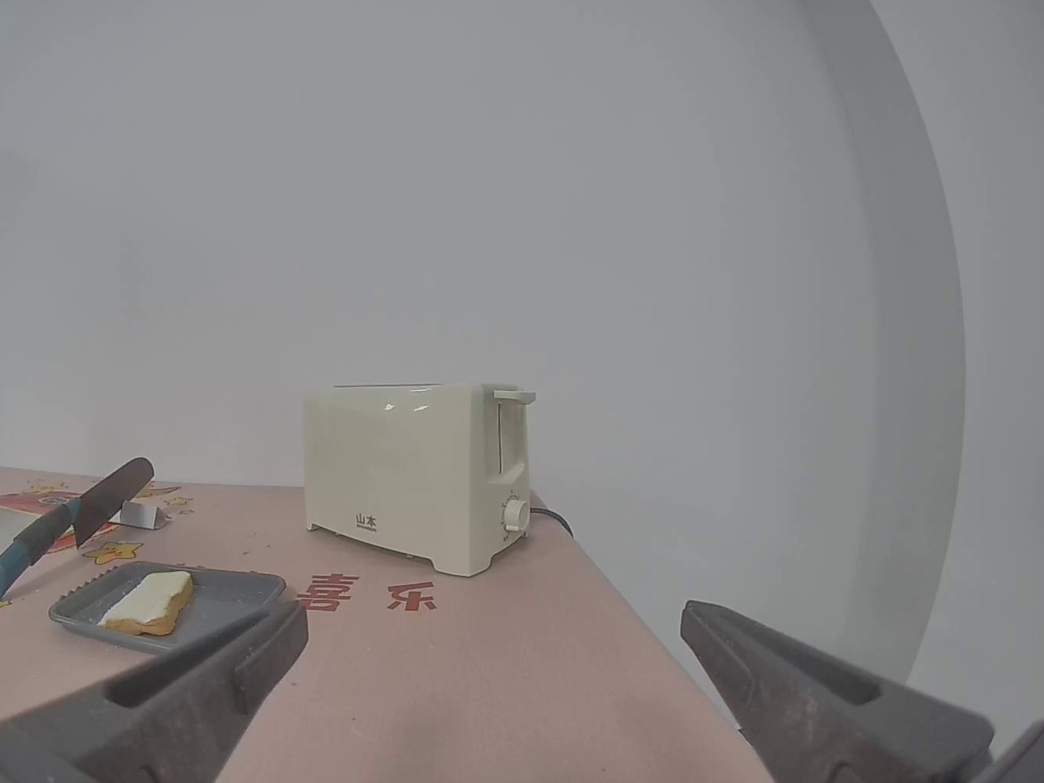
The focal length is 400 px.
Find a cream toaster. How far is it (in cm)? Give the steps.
Pixel: (410, 474)
Edge pixels: (415, 556), (419, 385)
Size in the image = sqrt((419 - 415)^2 + (556 - 385)^2) = 171 px
True size: about 15.0 cm
Distance from the camera = focal length * true size / size in the image = 400 * 15.0 / 171 = 35.1 cm
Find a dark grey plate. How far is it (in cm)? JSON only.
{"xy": [218, 593], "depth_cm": 25.6}
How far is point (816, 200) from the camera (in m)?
0.71
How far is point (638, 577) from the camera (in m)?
0.69
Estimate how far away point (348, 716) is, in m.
0.16
